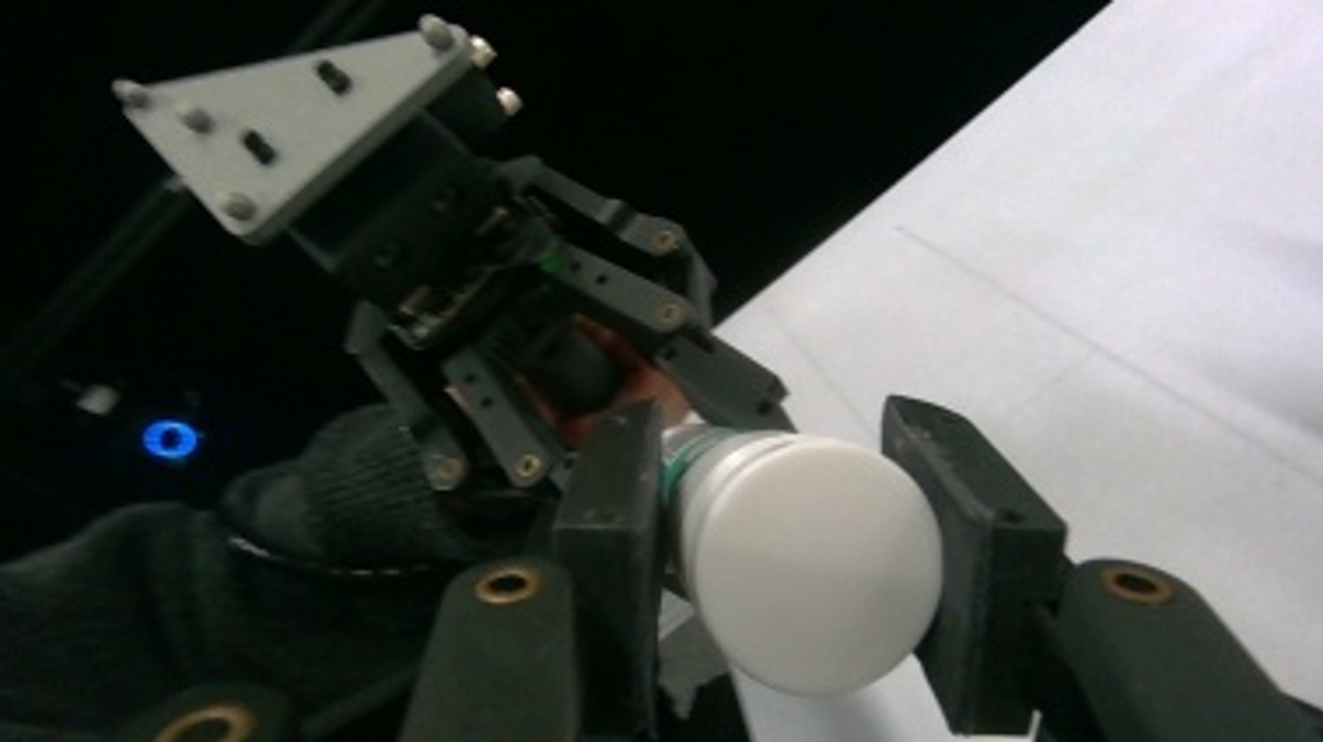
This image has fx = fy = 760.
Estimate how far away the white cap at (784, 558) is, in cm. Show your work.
Physical size ≈ 2.9 cm
Edges: (673, 558), (939, 558)
Apparent size = 939 − 673 = 266 px
Depth = focal length × physical size ÷ apparent size = 760 × 2.9 ÷ 266 = 8.3 cm
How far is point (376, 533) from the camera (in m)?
0.32
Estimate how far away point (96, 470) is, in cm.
136.3
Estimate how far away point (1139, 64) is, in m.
0.42
